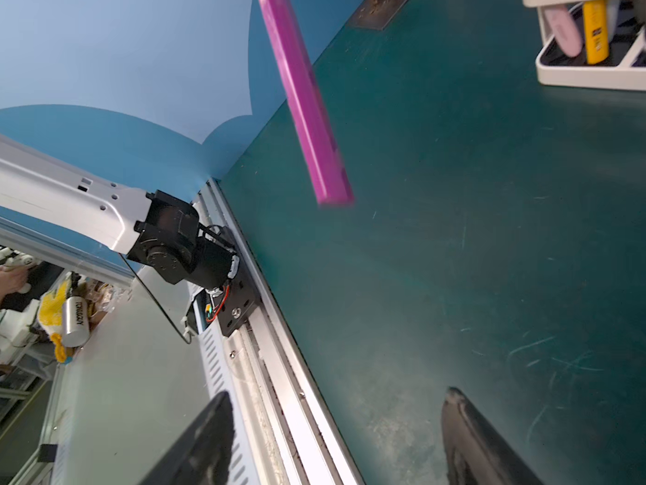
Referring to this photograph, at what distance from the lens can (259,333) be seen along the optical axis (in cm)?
39.5

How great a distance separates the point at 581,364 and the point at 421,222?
16.6cm

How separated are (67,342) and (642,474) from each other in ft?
3.008

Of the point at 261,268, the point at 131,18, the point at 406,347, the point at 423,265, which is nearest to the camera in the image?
the point at 406,347

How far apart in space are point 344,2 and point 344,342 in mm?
648

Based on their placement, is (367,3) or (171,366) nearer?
(171,366)

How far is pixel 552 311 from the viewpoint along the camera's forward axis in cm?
21.9

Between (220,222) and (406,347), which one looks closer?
(406,347)

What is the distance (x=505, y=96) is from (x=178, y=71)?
22.13 inches

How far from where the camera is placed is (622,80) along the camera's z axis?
0.812 feet

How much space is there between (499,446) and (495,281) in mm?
206

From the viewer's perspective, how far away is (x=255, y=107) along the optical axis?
0.668 meters

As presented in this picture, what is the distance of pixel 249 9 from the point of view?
0.591m

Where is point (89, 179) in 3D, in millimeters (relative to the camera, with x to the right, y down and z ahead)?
(-260, -66, 350)

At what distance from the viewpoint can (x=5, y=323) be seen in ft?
3.492

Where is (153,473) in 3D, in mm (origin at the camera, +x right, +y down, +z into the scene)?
(-35, 45, 67)

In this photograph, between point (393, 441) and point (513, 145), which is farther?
point (513, 145)

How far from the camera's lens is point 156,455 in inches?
16.40

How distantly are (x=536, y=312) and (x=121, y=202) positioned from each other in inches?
16.61

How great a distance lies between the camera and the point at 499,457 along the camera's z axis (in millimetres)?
68

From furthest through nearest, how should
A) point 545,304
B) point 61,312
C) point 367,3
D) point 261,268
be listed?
point 61,312 → point 367,3 → point 261,268 → point 545,304

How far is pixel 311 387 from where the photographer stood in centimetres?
31.6

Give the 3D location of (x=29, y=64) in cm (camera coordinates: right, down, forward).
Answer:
(-47.5, -26.8, 50.7)
